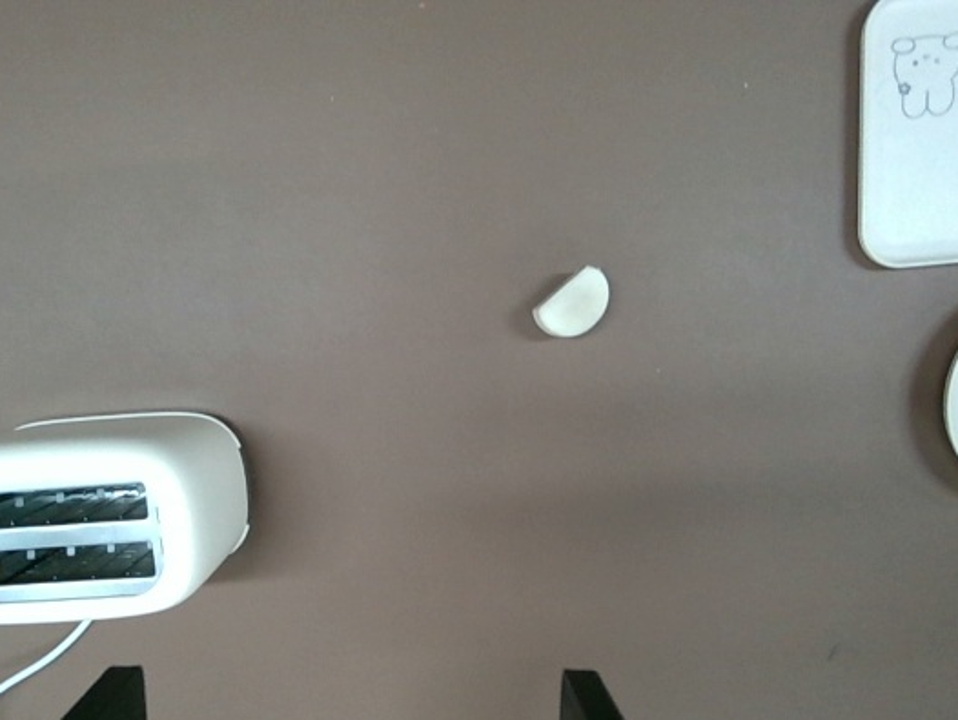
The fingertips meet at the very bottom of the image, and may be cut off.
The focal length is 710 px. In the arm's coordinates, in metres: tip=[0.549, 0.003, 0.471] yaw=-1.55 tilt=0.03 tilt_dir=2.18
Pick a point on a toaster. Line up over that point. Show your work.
Toaster: pixel (70, 516)
Where the gripper would land: (399, 459)
Gap right in the picture ≈ -0.240 m
Gap up in the picture ≈ -0.022 m
Picture right, in the arm's axes = (cos(yaw), sin(yaw)) = (cos(-1.55), sin(-1.55)) = (0.021, -1.000)
Picture up, in the arm's axes = (-sin(yaw), cos(yaw)) = (1.000, 0.021)
Move = gap right × picture right + gap up × picture up = -0.240 × (0.021, -1.000) + (-0.022) × (1.000, 0.021) = (-0.027, 0.240) m
Target = tip + move = (0.549, 0.003) + (-0.027, 0.240) = (0.522, 0.243) m
Length of the move = √((-0.027)² + 0.240²) = 0.242 m
Lined up already (within 0.02 m)? 0.242 ≥ 0.02, so no
